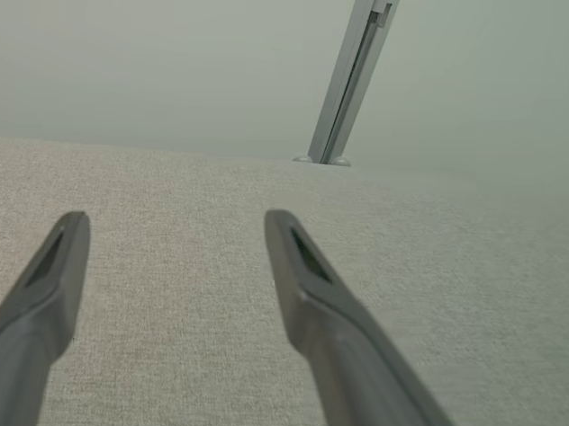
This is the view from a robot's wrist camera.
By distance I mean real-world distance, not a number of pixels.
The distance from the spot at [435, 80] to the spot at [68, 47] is 589 millimetres.
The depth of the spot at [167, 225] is 311 millimetres.
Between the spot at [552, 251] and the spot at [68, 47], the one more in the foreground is the spot at [552, 251].
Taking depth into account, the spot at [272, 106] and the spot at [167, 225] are 464 millimetres apart.
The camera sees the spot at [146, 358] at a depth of 217 millimetres.
